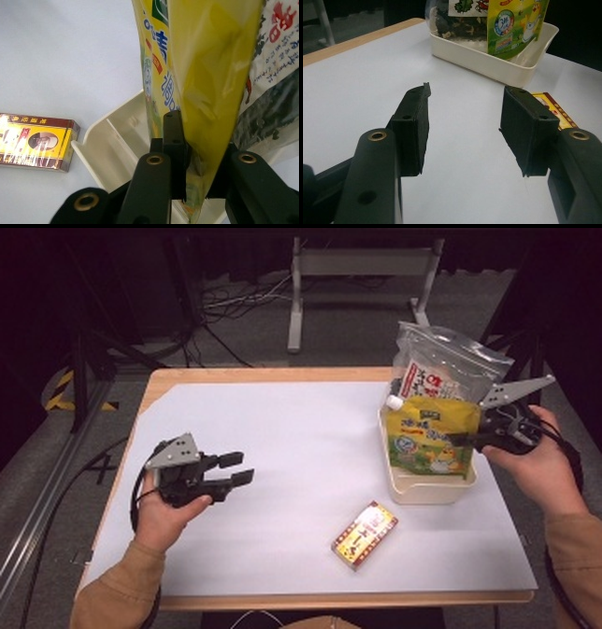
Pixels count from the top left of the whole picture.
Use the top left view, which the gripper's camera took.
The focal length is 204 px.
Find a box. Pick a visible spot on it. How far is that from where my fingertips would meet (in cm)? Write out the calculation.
Where the fingertips would meet: pixel (186, 123), depth ≈ 11.2 cm
Box: pixel (19, 140), depth ≈ 22.9 cm
Ahead = object depth − fingertip depth = 22.9 − 11.2 = 11.7 cm
Right of the fingertips ≈ -18.1 cm
Down from the fingertips ≈ 2.6 cm
Straight-line distance = √(ahead² + right² + down²) = √(11.7² + (-18.1)² + 2.6²) = 21.7 cm
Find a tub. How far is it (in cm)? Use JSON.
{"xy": [113, 140], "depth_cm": 24.3}
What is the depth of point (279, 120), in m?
0.127
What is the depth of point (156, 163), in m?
0.070
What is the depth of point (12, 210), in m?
0.220
